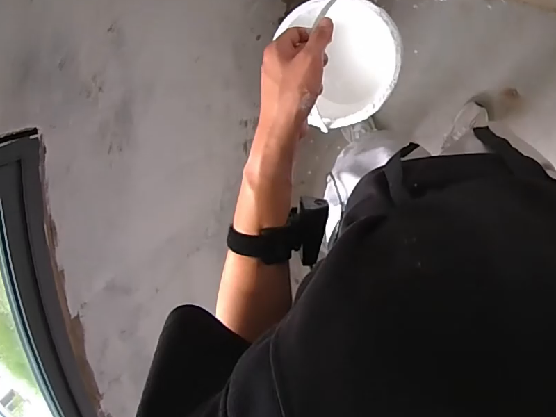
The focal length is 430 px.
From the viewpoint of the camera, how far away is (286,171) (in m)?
0.411

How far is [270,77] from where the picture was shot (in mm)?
405

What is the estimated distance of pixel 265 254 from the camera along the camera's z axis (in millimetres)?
411

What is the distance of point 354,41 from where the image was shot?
2.099ft

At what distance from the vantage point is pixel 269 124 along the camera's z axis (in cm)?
39.6

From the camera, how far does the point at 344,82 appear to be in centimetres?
66.9

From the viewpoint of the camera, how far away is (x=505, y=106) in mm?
1250

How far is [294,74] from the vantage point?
0.389m

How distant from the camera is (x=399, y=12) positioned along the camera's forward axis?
4.354 ft
